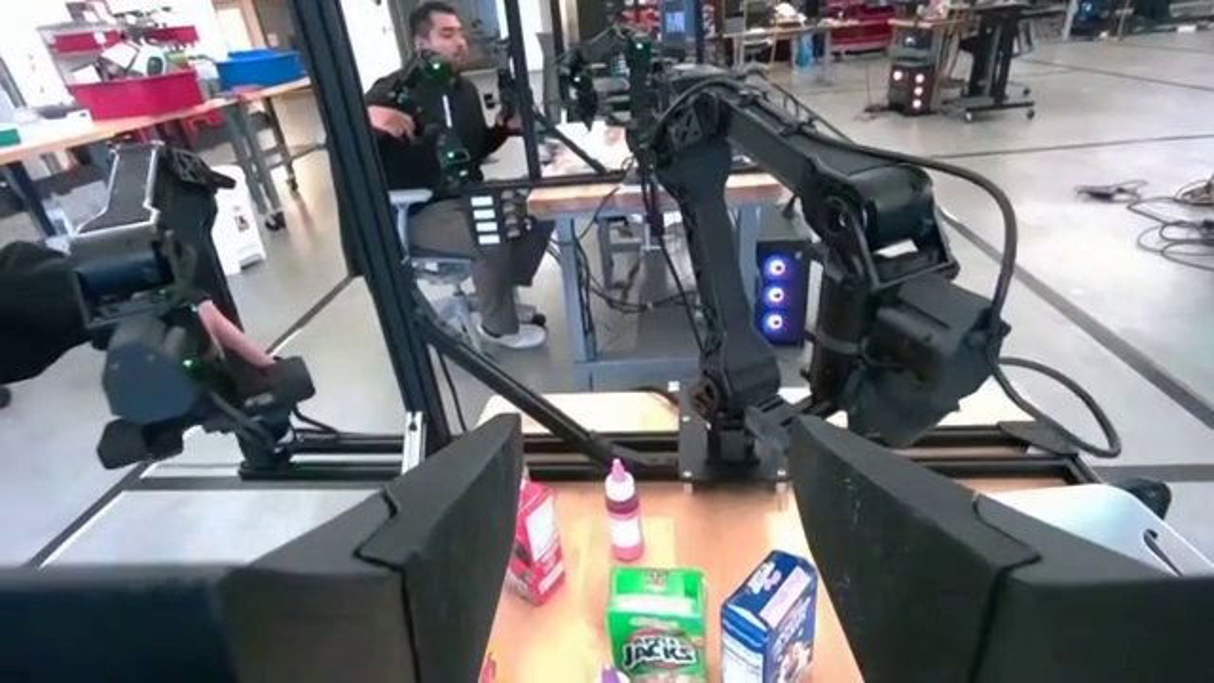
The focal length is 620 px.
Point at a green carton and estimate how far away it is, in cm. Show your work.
Location: (655, 600)
Opposite edges: (607, 625), (704, 625)
Size in the image = 704 - 607 = 97 px
Physical size: about 7.2 cm
Depth = focal length * physical size / size in the image = 620 * 7.2 / 97 = 46.0 cm
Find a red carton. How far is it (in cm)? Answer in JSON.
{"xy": [537, 560], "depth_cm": 57.7}
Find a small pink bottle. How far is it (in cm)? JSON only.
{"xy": [621, 484], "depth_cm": 60.3}
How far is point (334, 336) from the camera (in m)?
3.06
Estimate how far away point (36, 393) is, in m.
2.86
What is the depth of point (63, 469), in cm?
232.5
